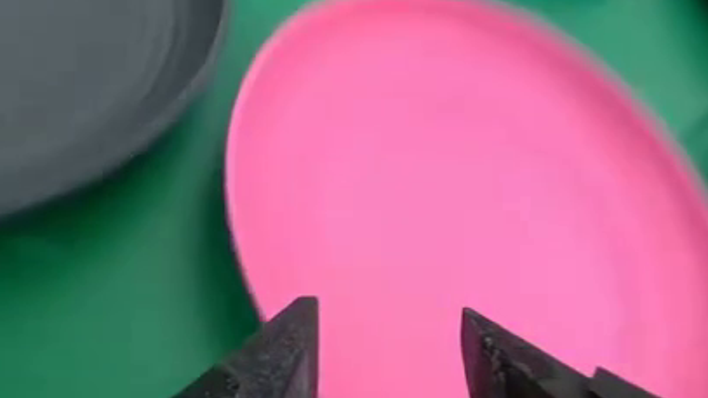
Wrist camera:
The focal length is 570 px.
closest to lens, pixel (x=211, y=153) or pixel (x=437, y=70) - Pixel (x=211, y=153)
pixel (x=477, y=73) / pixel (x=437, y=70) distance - 1.9cm
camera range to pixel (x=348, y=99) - 20.4cm
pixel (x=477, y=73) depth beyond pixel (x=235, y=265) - 7.2cm
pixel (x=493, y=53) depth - 23.9cm
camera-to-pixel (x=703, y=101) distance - 31.4cm
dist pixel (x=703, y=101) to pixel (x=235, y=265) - 27.9cm
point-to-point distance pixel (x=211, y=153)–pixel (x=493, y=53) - 12.8cm
